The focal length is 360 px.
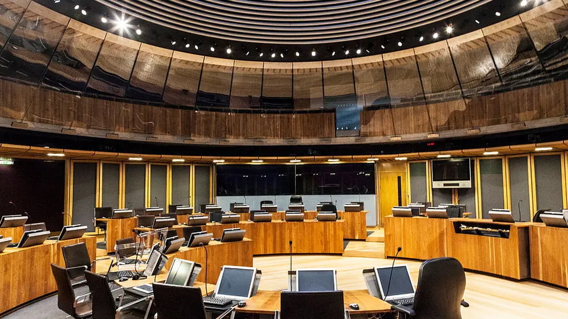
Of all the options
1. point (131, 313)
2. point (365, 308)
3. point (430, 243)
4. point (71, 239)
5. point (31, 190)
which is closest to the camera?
point (365, 308)

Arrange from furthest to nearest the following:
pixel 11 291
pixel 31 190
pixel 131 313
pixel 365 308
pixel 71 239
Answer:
1. pixel 31 190
2. pixel 71 239
3. pixel 11 291
4. pixel 131 313
5. pixel 365 308

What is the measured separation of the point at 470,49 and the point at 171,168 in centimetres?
993

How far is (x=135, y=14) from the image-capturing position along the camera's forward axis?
25.3 ft

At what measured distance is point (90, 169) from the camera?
35.6 feet

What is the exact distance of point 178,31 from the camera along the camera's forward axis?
332 inches

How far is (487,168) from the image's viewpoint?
10602 mm

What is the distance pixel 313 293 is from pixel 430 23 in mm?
7710

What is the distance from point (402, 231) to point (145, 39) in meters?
7.64

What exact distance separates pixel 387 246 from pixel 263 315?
568 cm

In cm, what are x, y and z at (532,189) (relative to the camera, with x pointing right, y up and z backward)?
(660, -79, -942)

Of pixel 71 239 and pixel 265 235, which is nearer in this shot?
pixel 71 239

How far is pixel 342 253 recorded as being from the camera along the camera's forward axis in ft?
28.6

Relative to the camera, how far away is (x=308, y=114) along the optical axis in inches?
439

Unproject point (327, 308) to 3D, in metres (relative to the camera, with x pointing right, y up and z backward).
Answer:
(0.30, -1.01, -2.40)

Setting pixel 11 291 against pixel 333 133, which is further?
pixel 333 133

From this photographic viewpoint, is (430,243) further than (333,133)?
No

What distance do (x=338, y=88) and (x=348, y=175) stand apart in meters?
3.20

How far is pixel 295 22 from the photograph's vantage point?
905 centimetres

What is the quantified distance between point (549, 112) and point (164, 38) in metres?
9.12

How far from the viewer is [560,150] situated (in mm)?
8695

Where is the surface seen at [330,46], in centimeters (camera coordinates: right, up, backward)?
(123, 302, -945)

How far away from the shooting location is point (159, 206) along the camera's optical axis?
11883 millimetres
